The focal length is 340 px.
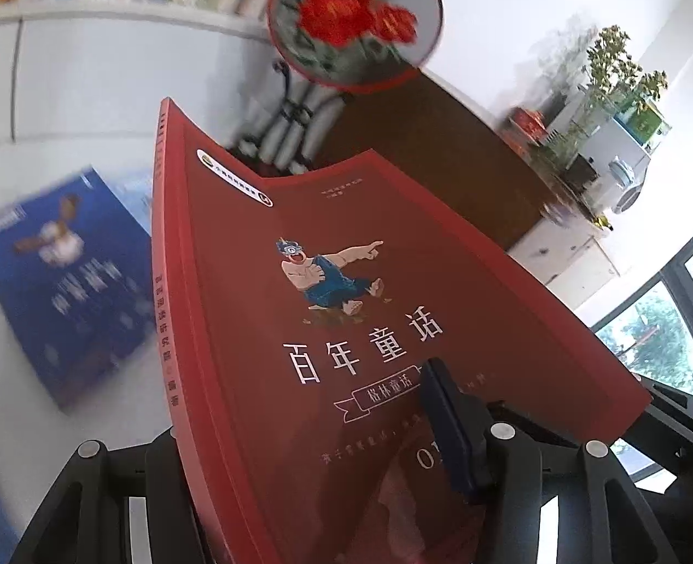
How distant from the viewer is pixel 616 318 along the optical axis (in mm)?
1214

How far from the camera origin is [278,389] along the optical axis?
0.324 feet

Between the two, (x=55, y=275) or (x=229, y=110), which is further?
(x=229, y=110)

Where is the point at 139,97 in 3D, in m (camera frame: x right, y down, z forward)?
(-0.275, -0.245, 0.334)

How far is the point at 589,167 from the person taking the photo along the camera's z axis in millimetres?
709

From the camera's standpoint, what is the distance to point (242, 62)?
0.376 meters

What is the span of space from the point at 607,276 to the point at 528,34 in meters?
1.155

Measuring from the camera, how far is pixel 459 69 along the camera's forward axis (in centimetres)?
56.8

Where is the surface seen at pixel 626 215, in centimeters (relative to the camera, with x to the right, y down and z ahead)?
(114.2, -26.6, 99.6)

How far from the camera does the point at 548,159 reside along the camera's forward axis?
31.25 inches

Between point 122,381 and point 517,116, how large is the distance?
1008 mm

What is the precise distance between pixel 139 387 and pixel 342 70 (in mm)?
394

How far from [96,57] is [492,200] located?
1.686ft

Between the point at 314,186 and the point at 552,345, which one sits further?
the point at 314,186

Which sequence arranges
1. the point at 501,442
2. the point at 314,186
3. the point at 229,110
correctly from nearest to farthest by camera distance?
the point at 501,442
the point at 314,186
the point at 229,110

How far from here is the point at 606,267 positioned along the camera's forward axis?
119.2cm

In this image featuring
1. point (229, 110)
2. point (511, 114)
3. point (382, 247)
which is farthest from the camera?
point (511, 114)

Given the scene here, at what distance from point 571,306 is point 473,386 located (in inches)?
63.22

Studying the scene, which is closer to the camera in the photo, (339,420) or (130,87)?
(339,420)

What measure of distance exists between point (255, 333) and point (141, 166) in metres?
0.371

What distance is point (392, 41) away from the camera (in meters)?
0.319

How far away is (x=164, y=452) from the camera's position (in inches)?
2.52

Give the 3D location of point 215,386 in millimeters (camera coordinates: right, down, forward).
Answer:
(-33, 26, 77)
